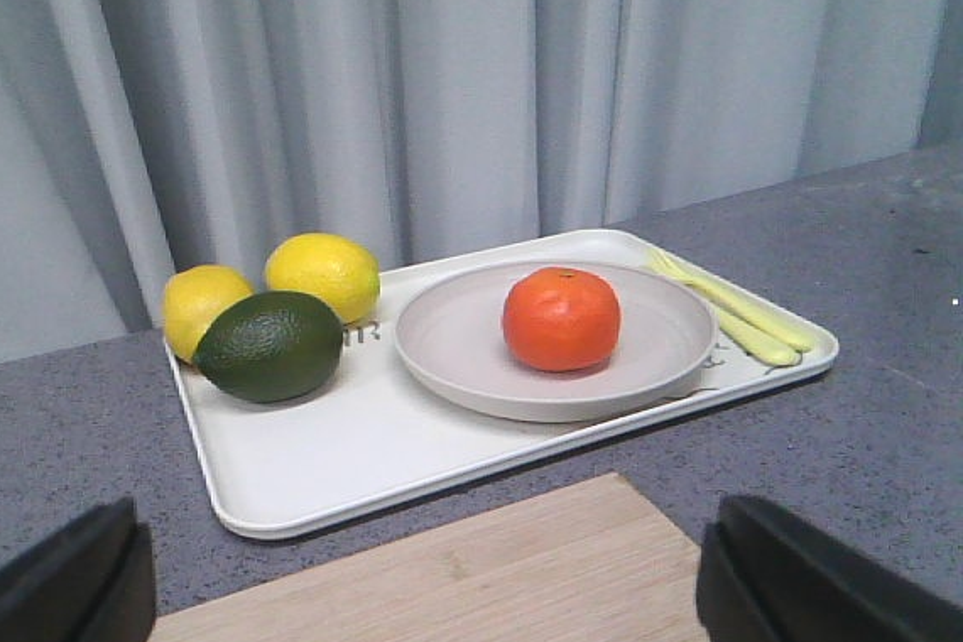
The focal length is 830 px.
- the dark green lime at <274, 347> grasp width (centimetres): 8.1
